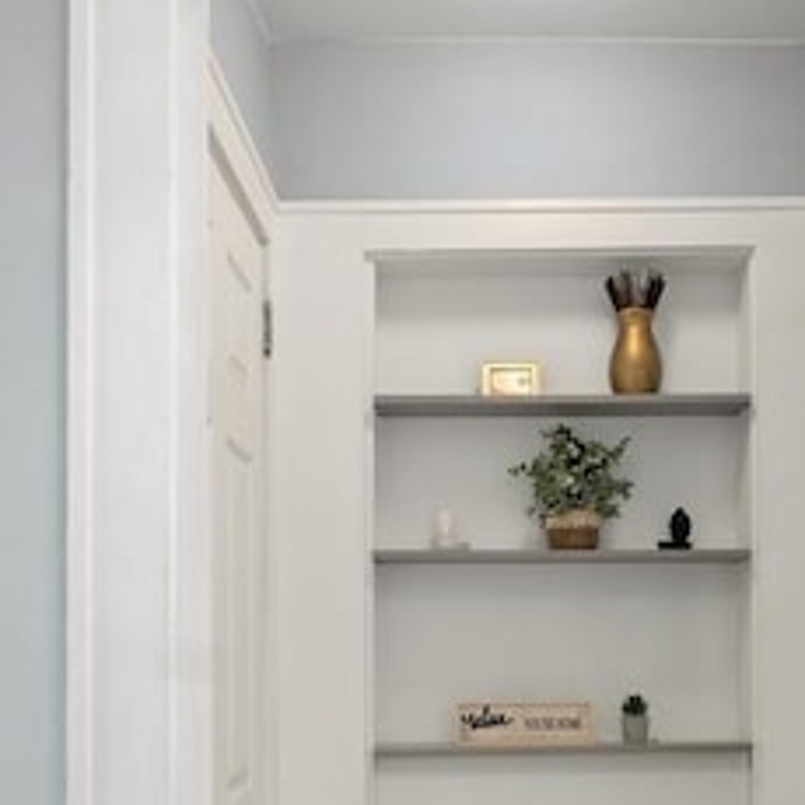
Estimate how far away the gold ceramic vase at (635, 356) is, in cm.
309.6
